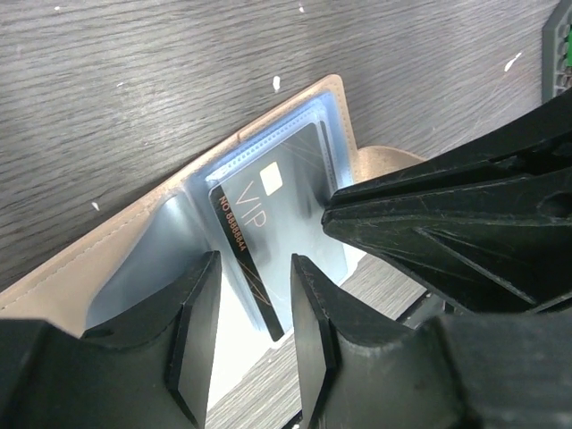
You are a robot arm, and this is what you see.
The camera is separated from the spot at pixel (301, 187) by 17.1 centimeters.
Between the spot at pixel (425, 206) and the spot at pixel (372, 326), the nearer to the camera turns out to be the spot at pixel (372, 326).
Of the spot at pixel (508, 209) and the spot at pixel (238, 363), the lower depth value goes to the spot at pixel (508, 209).
